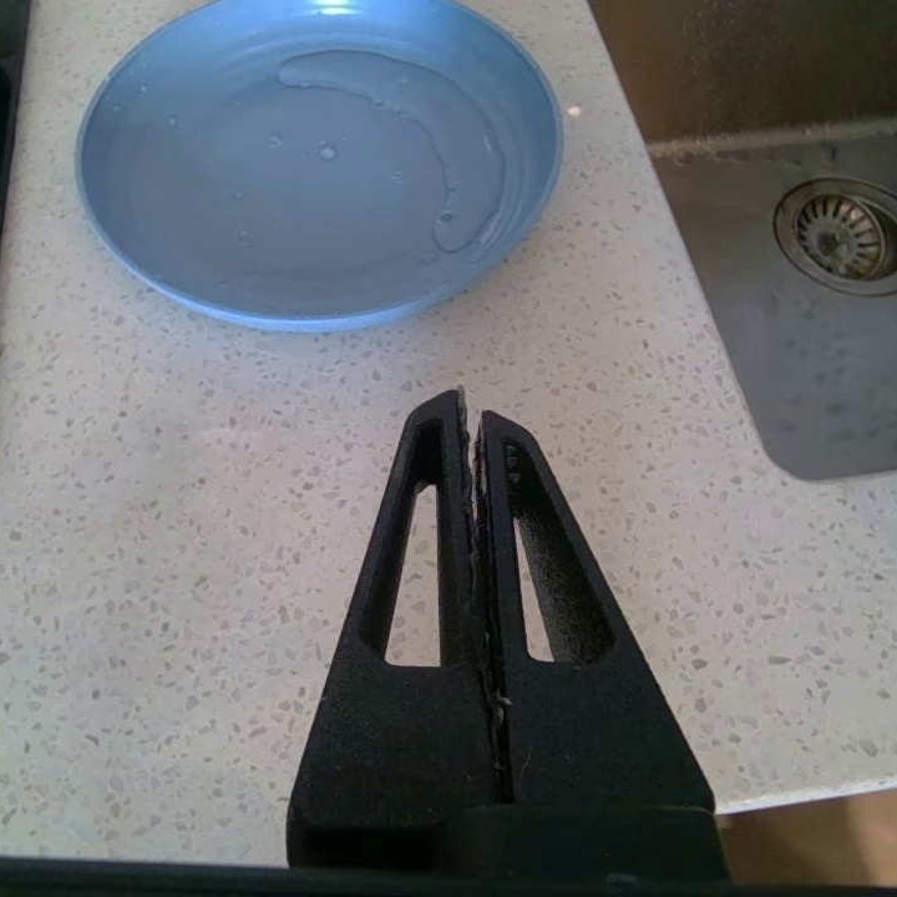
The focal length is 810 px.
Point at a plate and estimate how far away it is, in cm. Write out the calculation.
Position in the image: (318, 162)
Edges: (77, 166), (558, 166)
Apparent span = 558 - 77 = 481 px
Physical span ≈ 20.2 cm
Distance from the camera = focal length * physical span / apparent span = 810 * 20.2 / 481 = 34.0 cm
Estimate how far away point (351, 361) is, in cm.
32.4
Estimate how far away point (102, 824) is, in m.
0.250
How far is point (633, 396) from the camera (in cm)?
31.3
